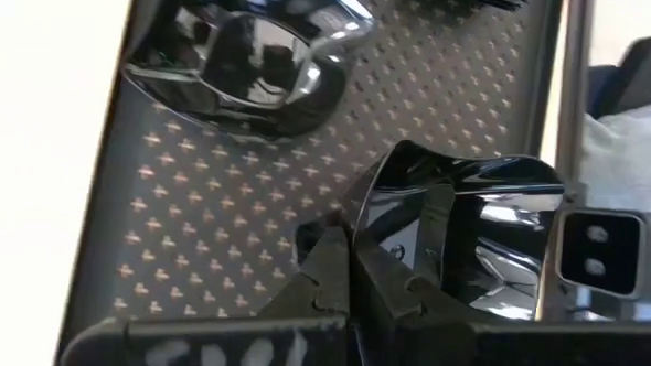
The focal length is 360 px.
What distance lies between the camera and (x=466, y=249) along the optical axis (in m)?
0.14

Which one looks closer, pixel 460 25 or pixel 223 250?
pixel 223 250

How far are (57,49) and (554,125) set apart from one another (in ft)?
0.91

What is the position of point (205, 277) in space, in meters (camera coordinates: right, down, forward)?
(-0.059, 0.046, 0.174)

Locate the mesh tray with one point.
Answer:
[216, 235]

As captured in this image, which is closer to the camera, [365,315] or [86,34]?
[365,315]

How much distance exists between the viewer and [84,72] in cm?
16.2

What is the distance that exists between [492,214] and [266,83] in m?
0.11

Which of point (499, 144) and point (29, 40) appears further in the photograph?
point (499, 144)

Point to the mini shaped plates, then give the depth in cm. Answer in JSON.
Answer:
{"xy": [460, 229], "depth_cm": 13.8}

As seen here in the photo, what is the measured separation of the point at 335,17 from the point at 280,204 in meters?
0.10

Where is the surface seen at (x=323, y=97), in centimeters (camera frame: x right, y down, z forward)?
(-0.1, -4.1, 17.3)

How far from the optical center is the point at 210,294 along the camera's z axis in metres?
0.17

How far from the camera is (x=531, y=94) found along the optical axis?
222 millimetres

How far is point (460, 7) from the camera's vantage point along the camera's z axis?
210 mm

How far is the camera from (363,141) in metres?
0.20

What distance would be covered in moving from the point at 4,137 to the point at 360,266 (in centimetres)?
17.1

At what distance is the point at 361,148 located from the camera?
19.4cm

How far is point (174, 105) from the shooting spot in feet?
0.53
